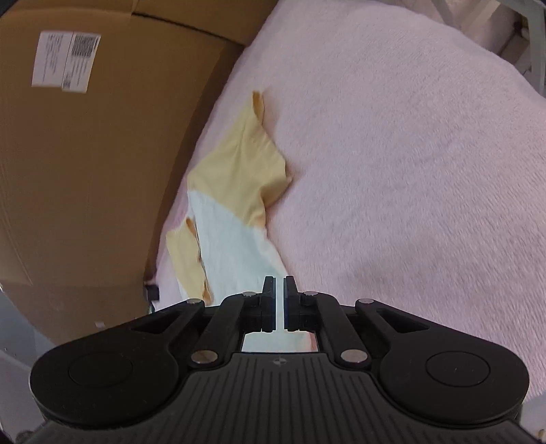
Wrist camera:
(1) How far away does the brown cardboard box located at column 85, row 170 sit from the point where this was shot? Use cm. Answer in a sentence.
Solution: The distance from the camera to the brown cardboard box located at column 85, row 170 is 32.1 centimetres.
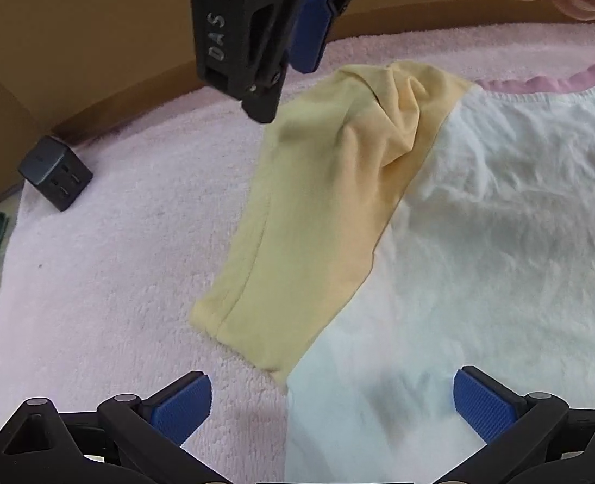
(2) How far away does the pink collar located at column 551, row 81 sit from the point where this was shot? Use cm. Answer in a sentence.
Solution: The distance from the camera to the pink collar located at column 551, row 81 is 20.3 centimetres.
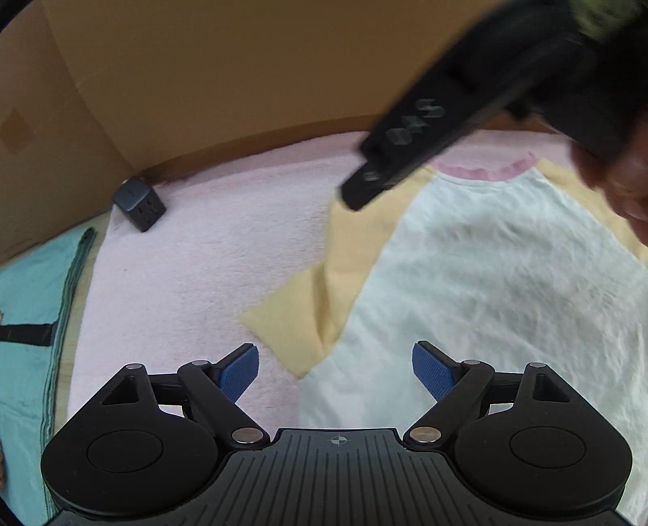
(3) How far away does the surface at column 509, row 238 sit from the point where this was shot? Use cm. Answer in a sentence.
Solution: The distance from the camera to the surface at column 509, row 238 is 21.5 centimetres.
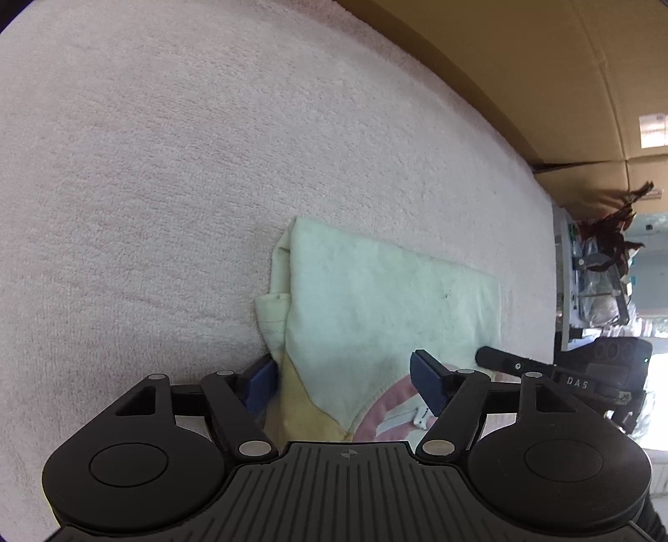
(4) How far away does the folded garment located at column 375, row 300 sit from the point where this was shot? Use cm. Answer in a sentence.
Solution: The distance from the camera to the folded garment located at column 375, row 300 is 17.2 centimetres.
